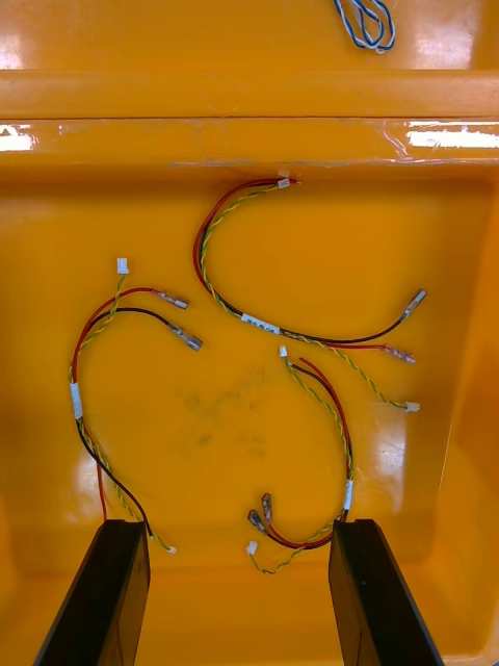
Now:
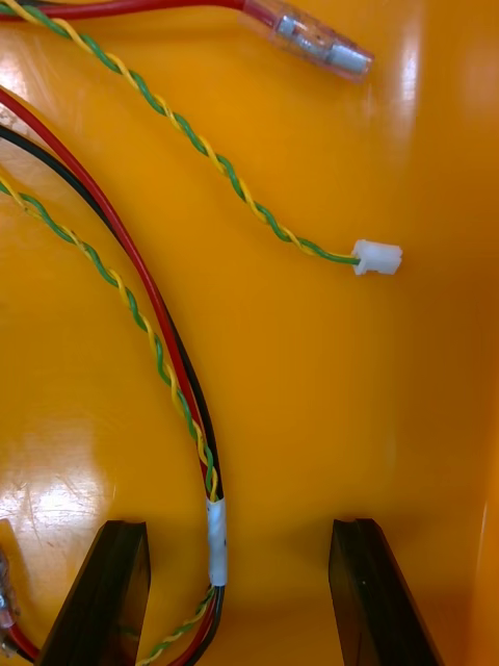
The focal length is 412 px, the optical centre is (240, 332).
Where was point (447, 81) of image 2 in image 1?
[437, 359]
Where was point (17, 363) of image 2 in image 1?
[291, 435]
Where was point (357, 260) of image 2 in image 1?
[406, 407]
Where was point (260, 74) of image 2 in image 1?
[383, 357]
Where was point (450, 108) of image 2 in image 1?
[437, 366]
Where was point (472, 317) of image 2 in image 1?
[440, 422]
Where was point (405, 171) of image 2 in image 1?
[423, 381]
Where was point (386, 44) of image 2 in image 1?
[420, 350]
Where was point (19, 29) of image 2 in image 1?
[316, 345]
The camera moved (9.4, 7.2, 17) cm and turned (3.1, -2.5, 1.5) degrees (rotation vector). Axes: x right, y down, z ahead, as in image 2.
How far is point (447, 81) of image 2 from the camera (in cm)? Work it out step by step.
Match in image 1: (437, 359)
Lens distortion: small
Without the rotation = (437, 359) rotated by (-3.1, 2.5, -1.5) degrees = (462, 377)
Disparity in y = 377 - 81 = 296 px
Pixels from centre = 377 - 332 = 45 px
Depth = (focal length * move down - pixels from centre * move ahead) / disparity = (412 * 7.2 - 45 * 17) / 296 = (2966.4 - 765) / 296 = 2201.4 / 296 = 7.4 cm
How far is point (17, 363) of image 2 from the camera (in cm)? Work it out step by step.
Match in image 1: (291, 435)
Lens distortion: small
Without the rotation = (291, 435) rotated by (-3.1, 2.5, -1.5) degrees = (313, 458)
Disparity in x = 313 - 17 = 296 px
Pixels from centre = 313 - 240 = 73 px
Depth = (focal length * move right - pixels from centre * move ahead) / disparity = (412 * 9.4 - 73 * 17) / 296 = (3872.8 - 1241) / 296 = 2631.8 / 296 = 8.9 cm
